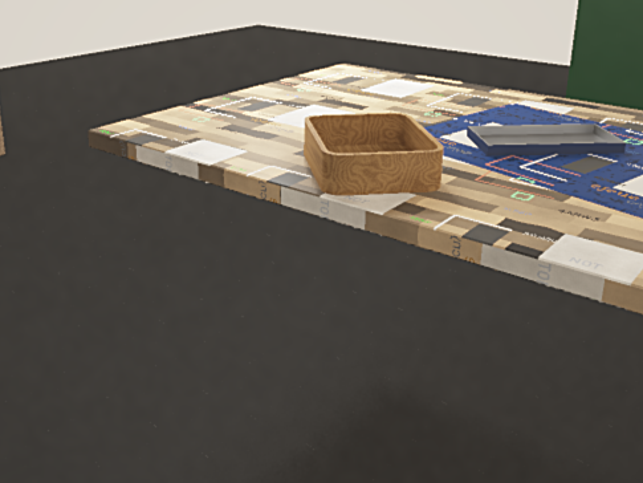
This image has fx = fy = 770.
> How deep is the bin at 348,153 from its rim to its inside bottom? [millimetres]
47 mm.
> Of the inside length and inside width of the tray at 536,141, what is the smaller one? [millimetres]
99 mm.
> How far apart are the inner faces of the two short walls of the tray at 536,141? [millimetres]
209 mm.
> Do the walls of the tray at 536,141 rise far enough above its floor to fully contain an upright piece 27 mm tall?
No.
